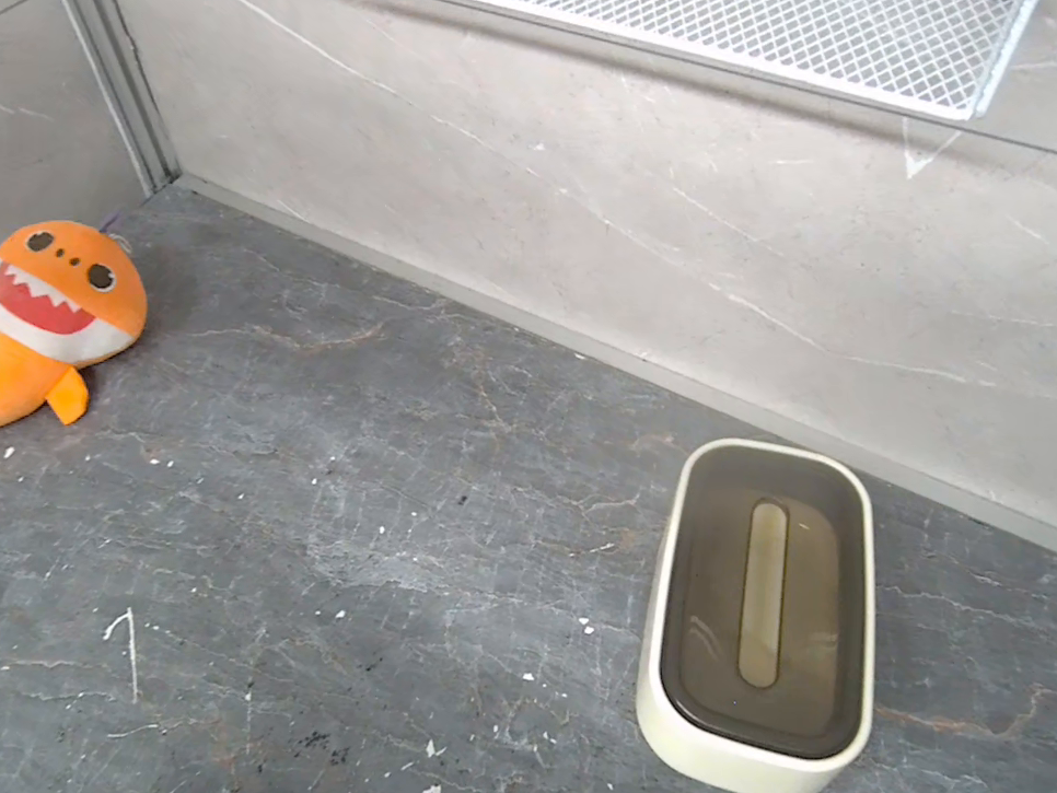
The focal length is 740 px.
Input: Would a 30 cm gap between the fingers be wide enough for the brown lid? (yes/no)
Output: yes
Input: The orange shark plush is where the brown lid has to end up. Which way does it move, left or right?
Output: left
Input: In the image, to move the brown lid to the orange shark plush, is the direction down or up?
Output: up
